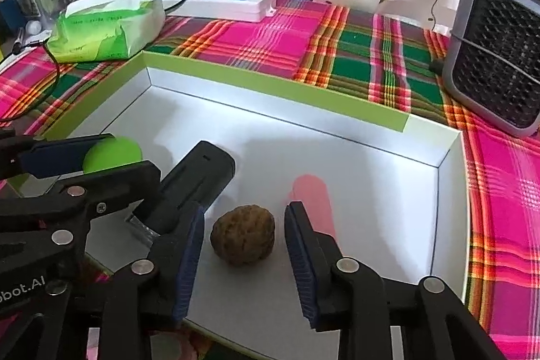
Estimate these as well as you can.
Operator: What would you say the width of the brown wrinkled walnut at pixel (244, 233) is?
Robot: 0.029 m
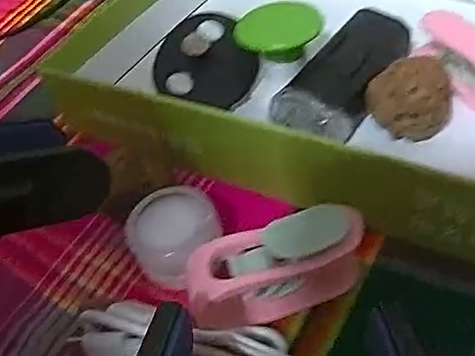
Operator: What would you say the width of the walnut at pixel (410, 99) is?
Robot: 0.029 m
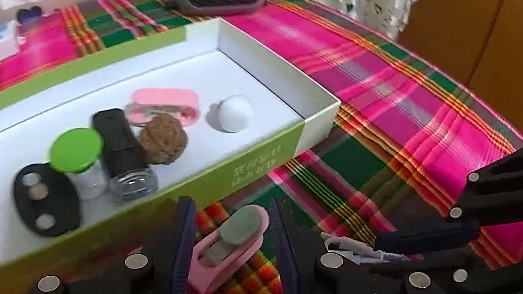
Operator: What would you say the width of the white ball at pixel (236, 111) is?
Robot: 0.024 m
